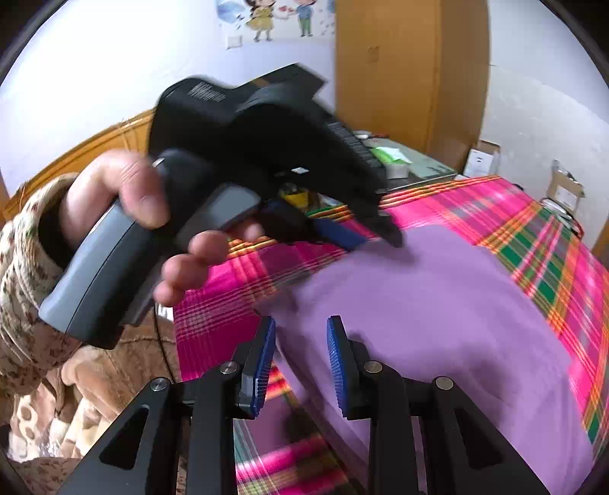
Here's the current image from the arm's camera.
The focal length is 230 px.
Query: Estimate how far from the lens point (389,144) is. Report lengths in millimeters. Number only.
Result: 914
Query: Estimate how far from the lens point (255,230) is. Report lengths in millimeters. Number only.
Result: 130
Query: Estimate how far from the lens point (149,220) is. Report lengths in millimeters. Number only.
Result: 77
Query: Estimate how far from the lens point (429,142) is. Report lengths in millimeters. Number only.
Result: 878
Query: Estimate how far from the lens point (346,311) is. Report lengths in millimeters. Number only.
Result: 159
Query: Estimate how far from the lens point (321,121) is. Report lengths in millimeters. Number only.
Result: 89
